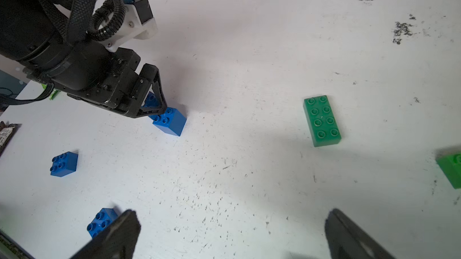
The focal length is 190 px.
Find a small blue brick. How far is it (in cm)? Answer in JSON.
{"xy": [63, 162], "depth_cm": 33.7}
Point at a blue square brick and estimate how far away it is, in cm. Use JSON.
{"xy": [169, 122], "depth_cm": 30.3}
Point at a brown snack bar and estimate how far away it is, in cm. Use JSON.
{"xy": [4, 131], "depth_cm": 42.5}
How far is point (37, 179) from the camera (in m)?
0.361
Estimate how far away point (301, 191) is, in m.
0.248
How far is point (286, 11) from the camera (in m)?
0.401
